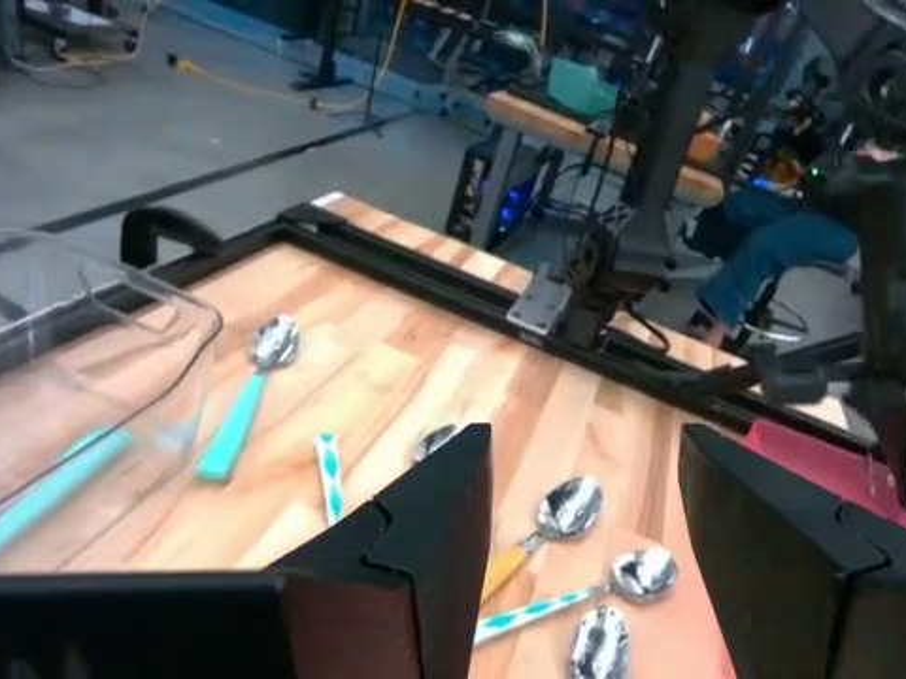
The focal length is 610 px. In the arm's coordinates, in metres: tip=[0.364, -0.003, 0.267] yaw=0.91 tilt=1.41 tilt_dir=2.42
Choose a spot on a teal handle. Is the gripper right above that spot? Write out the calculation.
Teal handle: pixel (219, 459)
Spot straight below the gripper: below the image
Offset right in the image ≈ -0.143 m
Offset up in the image ≈ 0.233 m
Image right, in the arm's axes = (cos(yaw), sin(yaw)) = (cos(0.91), sin(0.91)) = (0.614, 0.790)
Image up, in the arm's axes = (-sin(yaw), cos(yaw)) = (-0.790, 0.614)
Move = offset right × image right + offset up × image up = -0.143 × (0.614, 0.790) + 0.233 × (-0.790, 0.614) = (-0.272, 0.030) m
Goal = tip + move = (0.364, -0.003) + (-0.272, 0.030) = (0.092, 0.027) m
Distance to move = √((-0.272)² + 0.030²) = 0.274 m
Lined up (within 0.02 m)? 0.274 ≥ 0.02, so no
